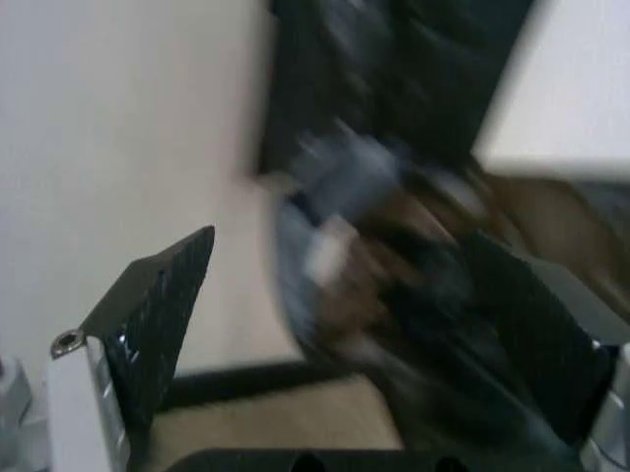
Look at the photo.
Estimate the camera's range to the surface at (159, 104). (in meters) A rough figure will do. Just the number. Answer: 0.29
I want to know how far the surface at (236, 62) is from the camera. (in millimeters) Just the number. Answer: 305
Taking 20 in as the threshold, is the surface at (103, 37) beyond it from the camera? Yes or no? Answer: No.
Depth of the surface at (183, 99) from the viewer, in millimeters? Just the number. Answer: 297
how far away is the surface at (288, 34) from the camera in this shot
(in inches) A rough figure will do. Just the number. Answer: 11
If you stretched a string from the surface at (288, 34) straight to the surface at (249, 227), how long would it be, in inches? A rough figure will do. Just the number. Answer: 7
